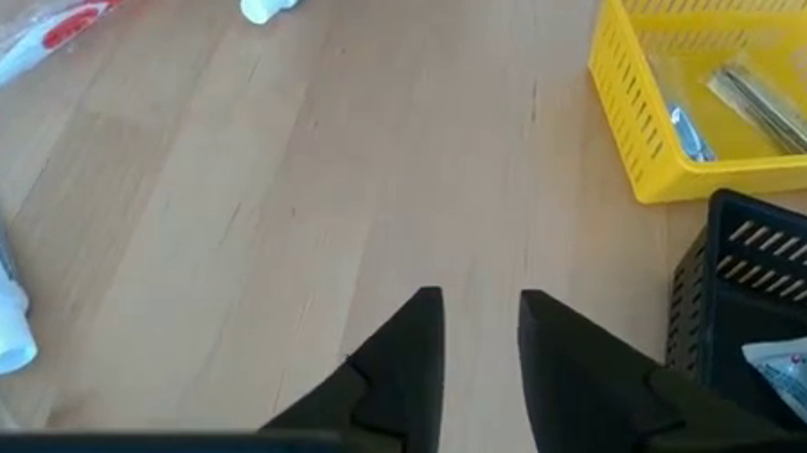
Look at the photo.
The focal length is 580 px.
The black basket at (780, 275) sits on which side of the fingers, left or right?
right

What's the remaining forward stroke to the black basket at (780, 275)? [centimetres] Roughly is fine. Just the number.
14

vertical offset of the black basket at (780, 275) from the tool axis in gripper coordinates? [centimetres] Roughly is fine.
6 down

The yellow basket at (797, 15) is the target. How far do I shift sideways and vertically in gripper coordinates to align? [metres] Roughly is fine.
0.19 to the right, then 0.05 up

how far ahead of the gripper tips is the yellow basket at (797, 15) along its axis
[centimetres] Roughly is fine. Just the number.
24

